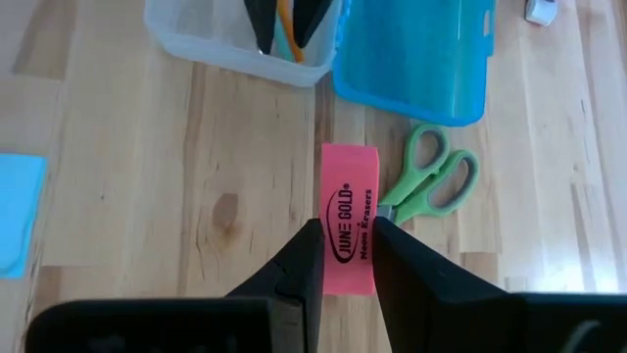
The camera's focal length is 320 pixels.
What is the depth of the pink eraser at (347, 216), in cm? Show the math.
True span ≈ 4.7 cm
Edge pixels: (345, 294), (350, 145)
Span in pixels = sqrt((350 - 345)^2 + (294 - 145)^2) = 149 px
Depth = focal length * true span / span in pixels = 320 * 4.7 / 149 = 10.1 cm
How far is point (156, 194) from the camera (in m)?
0.223
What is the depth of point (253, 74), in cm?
25.6
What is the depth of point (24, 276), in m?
0.196
